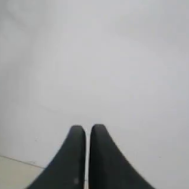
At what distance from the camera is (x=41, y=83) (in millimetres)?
508

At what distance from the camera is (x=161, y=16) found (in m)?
0.43

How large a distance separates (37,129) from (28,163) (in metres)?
0.10

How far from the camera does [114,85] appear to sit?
0.51 metres

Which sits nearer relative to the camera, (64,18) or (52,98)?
(64,18)

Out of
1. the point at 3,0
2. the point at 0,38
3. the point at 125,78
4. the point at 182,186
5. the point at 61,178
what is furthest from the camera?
the point at 182,186

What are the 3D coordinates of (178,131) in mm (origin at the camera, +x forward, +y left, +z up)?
(574, -161, -70)

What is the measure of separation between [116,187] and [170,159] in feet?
1.89

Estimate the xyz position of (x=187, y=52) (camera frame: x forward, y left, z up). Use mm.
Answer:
(471, -151, 68)

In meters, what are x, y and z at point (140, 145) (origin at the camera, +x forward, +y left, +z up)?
(0.596, -0.093, -0.101)

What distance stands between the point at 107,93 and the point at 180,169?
253 millimetres

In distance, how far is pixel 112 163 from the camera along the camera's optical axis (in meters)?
0.09

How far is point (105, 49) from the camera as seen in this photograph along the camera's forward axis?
18.45 inches

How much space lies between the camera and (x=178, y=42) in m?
0.46

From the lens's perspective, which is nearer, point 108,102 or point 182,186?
point 108,102

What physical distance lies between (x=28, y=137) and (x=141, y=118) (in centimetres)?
22.4

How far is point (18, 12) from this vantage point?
434 mm

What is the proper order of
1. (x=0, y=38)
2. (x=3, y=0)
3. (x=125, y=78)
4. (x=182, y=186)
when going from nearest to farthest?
1. (x=3, y=0)
2. (x=0, y=38)
3. (x=125, y=78)
4. (x=182, y=186)

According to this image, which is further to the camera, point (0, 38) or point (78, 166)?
point (0, 38)

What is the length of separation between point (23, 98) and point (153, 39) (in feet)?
0.83

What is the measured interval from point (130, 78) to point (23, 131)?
23.4cm

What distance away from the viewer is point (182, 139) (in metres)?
0.58

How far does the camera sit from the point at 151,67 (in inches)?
19.22
